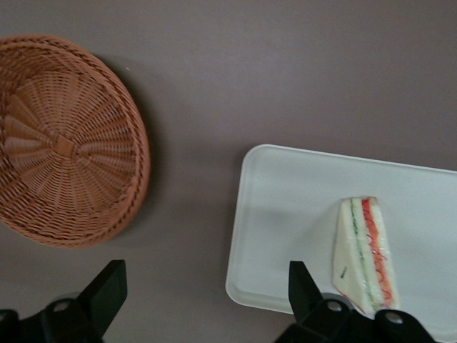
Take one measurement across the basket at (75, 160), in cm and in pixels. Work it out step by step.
True size ≈ 27.9 cm
Edge pixels: (74, 44), (74, 247)
Apparent size = 247 − 44 = 203 px
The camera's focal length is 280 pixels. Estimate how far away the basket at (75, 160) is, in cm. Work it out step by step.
Distance from the camera = focal length × true size / apparent size = 280 × 27.9 / 203 = 38.5 cm
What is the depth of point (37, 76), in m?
0.394
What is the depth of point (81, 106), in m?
0.390
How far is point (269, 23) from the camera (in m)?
0.352
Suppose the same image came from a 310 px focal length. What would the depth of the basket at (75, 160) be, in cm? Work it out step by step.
Distance from the camera = focal length × true size / apparent size = 310 × 27.9 / 203 = 42.6 cm
